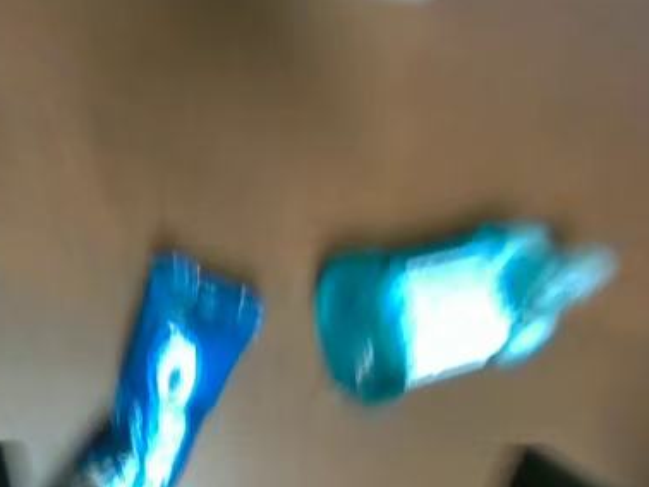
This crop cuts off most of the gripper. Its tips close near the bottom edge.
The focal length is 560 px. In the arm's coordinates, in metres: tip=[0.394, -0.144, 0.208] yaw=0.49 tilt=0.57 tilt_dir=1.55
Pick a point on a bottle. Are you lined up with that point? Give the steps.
Bottle: pixel (445, 309)
Where the gripper would land: (139, 358)
Error right in the picture ≈ 0.164 m
Error up in the picture ≈ 0.025 m
Picture right, in the arm's axes = (cos(yaw), sin(yaw)) = (cos(0.49), sin(0.49)) = (0.882, 0.471)
Picture up, in the arm's axes = (-sin(yaw), cos(yaw)) = (-0.471, 0.882)
Move = error right × picture right + error up × picture up = 0.164 × (0.882, 0.471) + 0.025 × (-0.471, 0.882) = (0.133, 0.099) m
New position = tip + move = (0.394, -0.144) + (0.133, 0.099) = (0.527, -0.045) m
Distance to move = √(0.133² + 0.099²) = 0.166 m
Lined up (within 0.02 m)? 0.166 ≥ 0.02, so no
